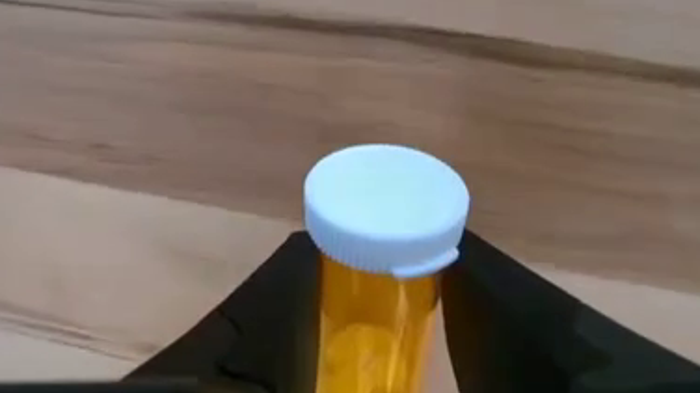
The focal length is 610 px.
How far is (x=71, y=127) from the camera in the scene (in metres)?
0.12

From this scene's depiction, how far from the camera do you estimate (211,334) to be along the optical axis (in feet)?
0.23

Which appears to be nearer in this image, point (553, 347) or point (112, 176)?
point (553, 347)

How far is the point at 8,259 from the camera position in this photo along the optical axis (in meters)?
0.14

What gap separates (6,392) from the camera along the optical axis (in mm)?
36

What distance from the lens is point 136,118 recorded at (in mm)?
115

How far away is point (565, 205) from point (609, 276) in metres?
0.02

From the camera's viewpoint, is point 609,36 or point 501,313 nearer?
point 501,313

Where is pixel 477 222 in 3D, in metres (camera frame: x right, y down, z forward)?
(0.025, 0.005, 0.121)

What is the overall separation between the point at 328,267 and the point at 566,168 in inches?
1.98

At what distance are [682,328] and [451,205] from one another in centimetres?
7.1

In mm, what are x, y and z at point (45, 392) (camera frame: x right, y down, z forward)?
(-18, 11, 35)

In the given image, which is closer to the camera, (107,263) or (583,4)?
(583,4)

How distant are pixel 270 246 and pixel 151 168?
0.03m

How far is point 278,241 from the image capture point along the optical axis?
128 mm

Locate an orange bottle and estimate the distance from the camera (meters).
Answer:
(376, 356), 0.097 meters

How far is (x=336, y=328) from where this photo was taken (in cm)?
9.6

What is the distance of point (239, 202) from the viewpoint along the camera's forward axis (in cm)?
12.4
